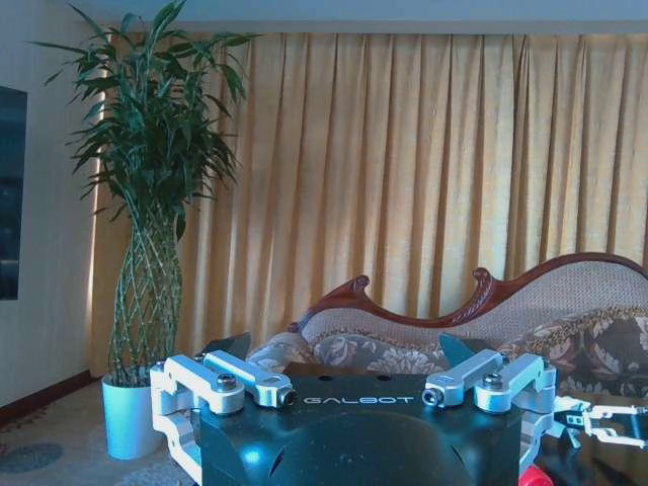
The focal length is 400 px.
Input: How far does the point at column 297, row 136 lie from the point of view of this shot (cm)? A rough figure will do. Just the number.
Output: 252
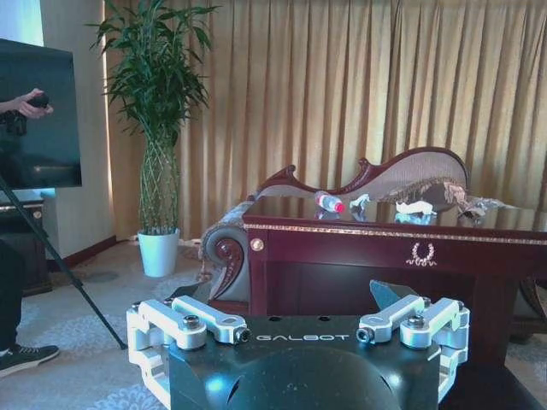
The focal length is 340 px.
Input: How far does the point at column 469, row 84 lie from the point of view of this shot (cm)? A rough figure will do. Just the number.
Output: 298
